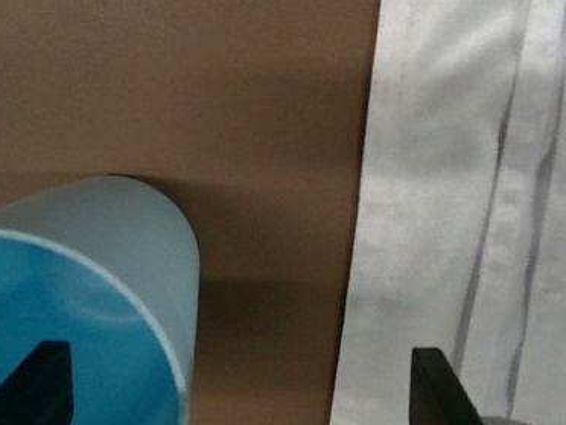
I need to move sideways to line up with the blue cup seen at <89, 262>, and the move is 2.6 centimetres to the left.
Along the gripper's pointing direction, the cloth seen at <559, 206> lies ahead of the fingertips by 2.9 centimetres.
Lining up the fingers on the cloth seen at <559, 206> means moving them 10.1 centimetres to the right and 4.2 centimetres up.
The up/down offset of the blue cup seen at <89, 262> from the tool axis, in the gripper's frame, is 4.5 centimetres up.
